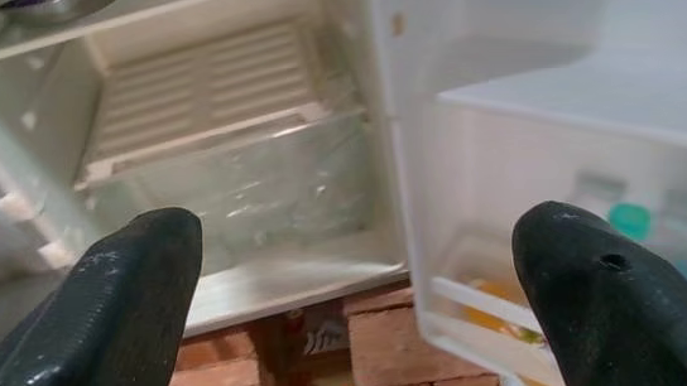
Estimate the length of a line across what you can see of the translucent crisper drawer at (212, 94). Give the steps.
Physical size ≈ 32.1 cm
Edges: (92, 129), (317, 65)
Apparent size = √((317 − 92)² + (129 − 65)²) = 234 px
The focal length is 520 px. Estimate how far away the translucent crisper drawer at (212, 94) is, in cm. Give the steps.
Depth = focal length × physical size ÷ apparent size = 520 × 32.1 ÷ 234 = 71.3 cm
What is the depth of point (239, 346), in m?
0.81
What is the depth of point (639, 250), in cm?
7.5
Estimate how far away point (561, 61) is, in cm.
35.3
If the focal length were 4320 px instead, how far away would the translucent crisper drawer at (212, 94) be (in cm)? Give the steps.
Depth = focal length × physical size ÷ apparent size = 4320 × 32.1 ÷ 234 = 592.6 cm
